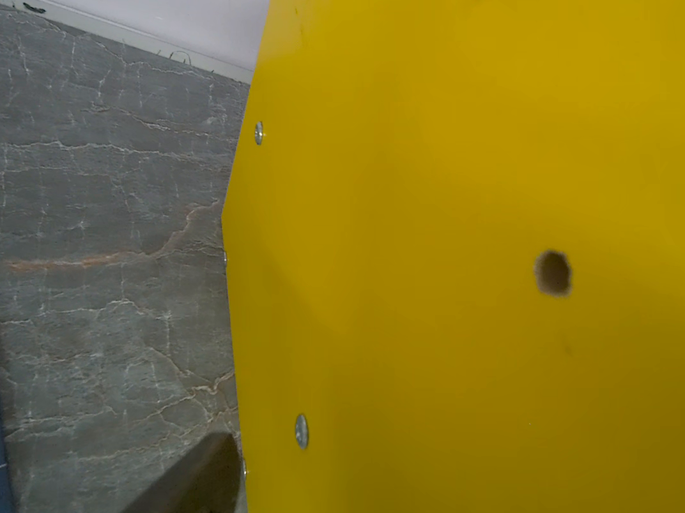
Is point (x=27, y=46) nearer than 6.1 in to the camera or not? Nope.
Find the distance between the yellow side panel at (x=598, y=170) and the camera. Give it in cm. Somewhere near 4.8 cm.
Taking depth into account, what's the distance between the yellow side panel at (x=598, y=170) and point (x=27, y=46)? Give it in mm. 432 mm
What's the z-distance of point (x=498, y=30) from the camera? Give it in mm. It's 62 mm away.
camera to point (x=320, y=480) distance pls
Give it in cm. Roughly 14.9 cm from the viewpoint.
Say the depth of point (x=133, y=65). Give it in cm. I'd say 38.1 cm.
